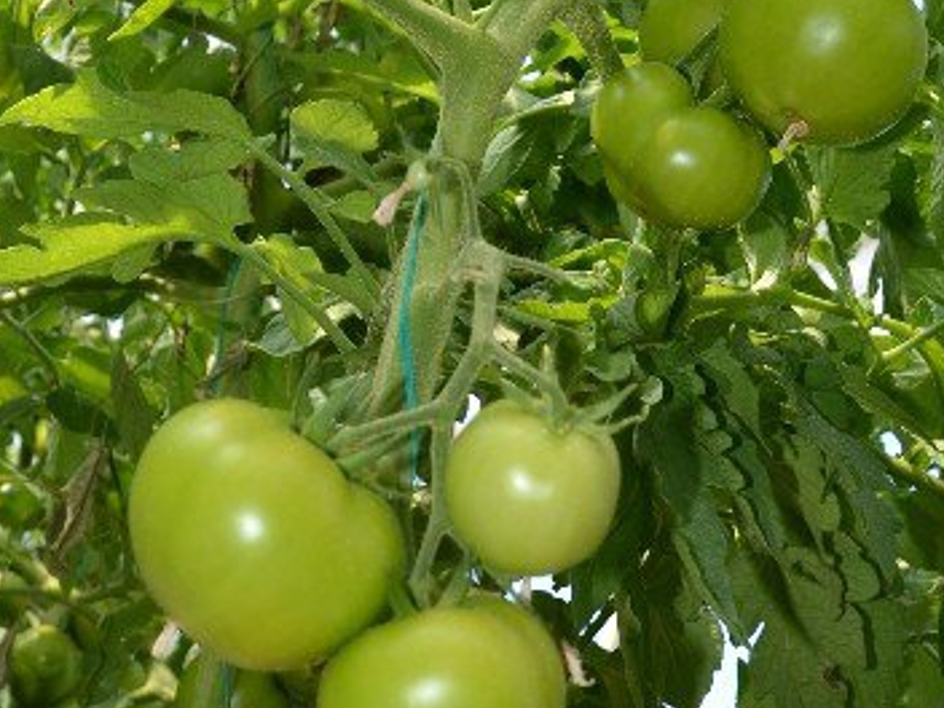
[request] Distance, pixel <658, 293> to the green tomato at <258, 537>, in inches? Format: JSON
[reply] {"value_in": 9.4}
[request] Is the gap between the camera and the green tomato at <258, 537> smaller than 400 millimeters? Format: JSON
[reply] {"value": false}
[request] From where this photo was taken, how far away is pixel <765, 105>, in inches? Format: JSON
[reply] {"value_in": 29.8}
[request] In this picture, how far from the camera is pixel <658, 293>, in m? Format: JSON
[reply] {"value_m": 0.883}
